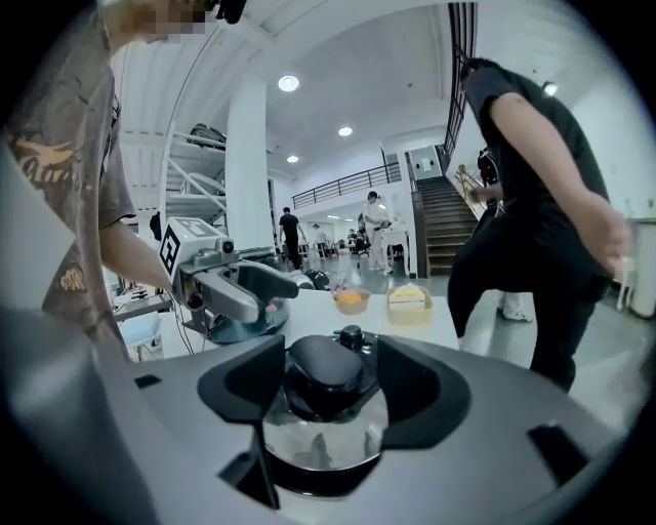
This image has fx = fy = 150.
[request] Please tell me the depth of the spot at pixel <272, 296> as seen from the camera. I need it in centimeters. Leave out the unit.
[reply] 20.6
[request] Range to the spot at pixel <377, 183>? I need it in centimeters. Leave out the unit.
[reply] 596.3
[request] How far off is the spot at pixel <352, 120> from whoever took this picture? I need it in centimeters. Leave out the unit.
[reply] 456.8
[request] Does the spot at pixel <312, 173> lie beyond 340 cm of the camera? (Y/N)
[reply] Y.
